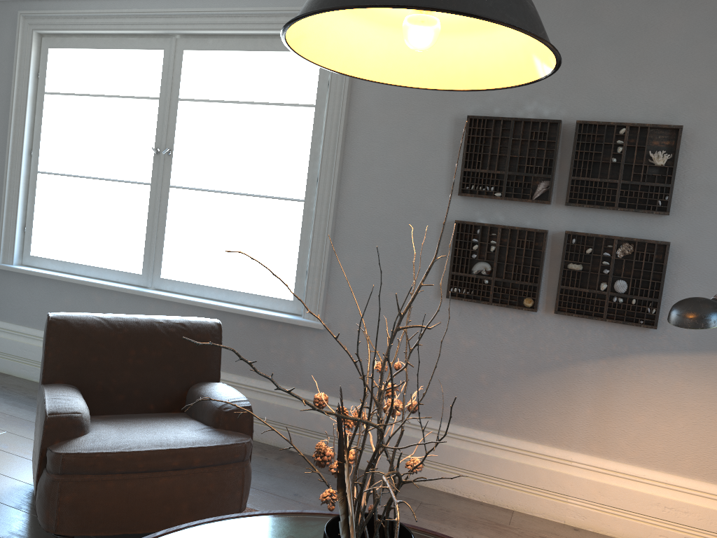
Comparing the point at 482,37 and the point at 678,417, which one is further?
the point at 678,417

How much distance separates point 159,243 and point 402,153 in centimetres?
173

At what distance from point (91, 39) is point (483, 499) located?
3.83 metres

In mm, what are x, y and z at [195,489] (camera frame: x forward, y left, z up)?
(2327, 613, -840)

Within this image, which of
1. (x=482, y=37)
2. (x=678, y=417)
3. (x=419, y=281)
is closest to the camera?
(x=482, y=37)

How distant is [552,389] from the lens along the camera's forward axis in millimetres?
3146

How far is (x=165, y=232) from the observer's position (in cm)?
403

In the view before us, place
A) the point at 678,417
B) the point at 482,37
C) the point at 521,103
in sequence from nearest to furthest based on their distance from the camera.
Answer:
the point at 482,37, the point at 678,417, the point at 521,103

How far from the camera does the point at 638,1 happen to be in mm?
2981

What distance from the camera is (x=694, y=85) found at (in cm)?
290

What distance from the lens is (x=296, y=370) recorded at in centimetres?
366

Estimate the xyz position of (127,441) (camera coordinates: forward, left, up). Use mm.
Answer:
(2303, 856, -655)

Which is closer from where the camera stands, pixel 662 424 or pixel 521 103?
pixel 662 424

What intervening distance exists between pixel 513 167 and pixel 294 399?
1.80m

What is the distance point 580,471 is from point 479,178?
155 cm

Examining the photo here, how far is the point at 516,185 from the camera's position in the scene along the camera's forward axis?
10.5ft

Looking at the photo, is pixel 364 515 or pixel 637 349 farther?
pixel 637 349

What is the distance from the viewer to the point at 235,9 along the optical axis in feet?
12.2

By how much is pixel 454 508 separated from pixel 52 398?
6.37 feet

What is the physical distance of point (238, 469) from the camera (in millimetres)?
2460

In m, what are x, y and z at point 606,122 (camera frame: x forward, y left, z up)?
(2.97, -1.18, 0.68)

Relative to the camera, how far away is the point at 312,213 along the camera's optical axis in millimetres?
3653

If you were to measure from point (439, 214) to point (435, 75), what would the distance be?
6.59ft
